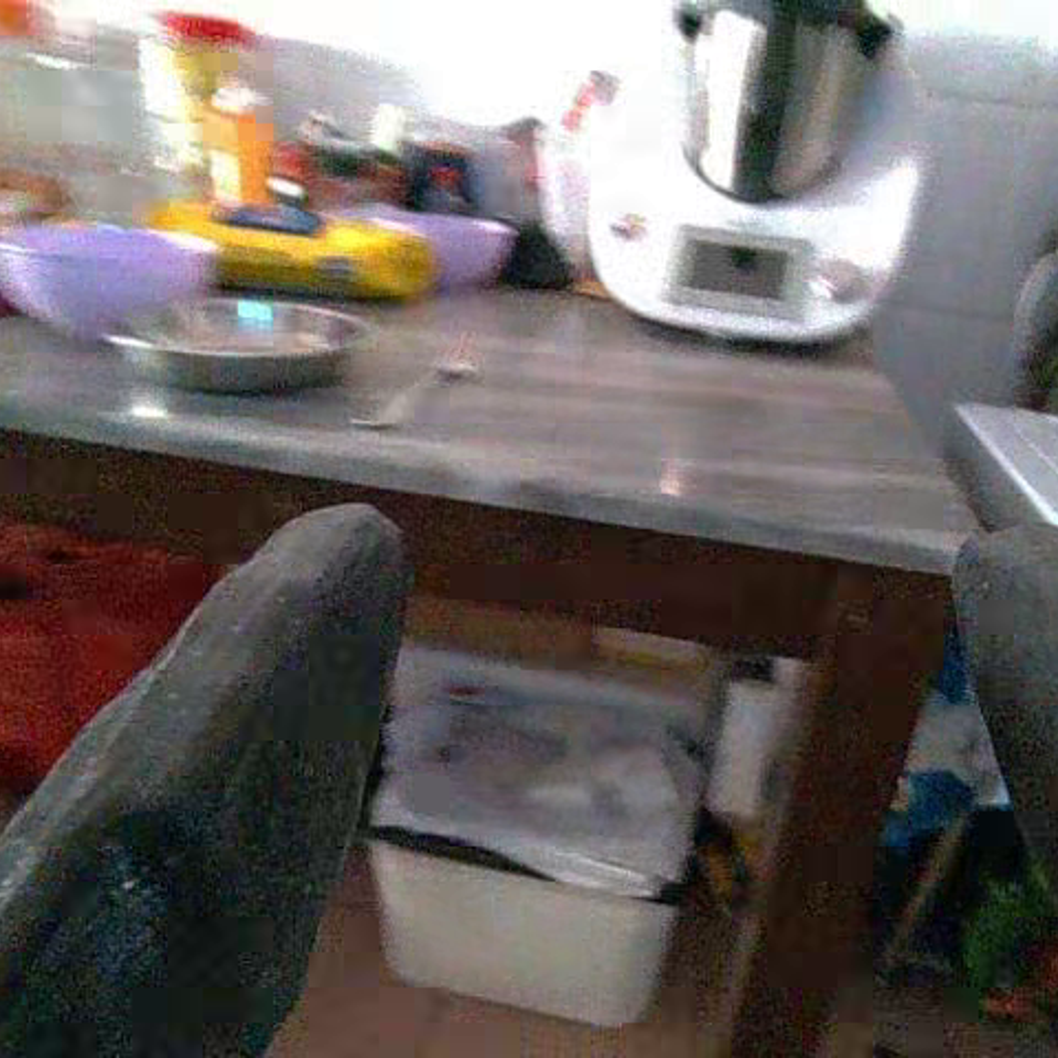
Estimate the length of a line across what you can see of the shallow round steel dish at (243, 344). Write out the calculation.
Physical size ≈ 14.5 cm
Opposite edges: (113, 344), (366, 344)
Size in the image = 366 − 113 = 253 px
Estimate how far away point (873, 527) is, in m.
0.431
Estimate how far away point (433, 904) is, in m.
0.915
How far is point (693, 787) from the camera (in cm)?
92.5
